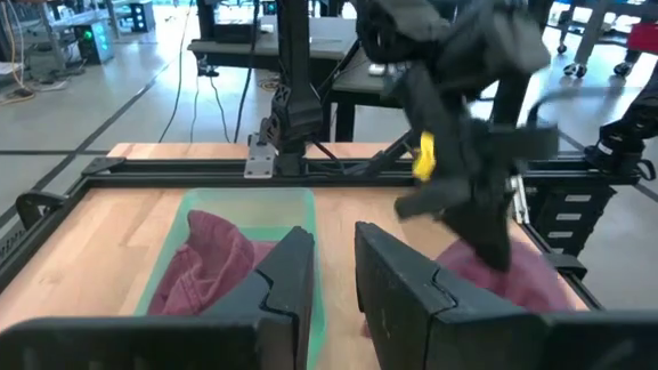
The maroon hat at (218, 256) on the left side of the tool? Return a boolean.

True

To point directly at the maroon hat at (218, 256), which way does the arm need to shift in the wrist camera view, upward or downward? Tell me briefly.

Shift down.

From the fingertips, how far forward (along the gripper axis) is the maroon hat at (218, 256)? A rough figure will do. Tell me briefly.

Roughly 23 cm.

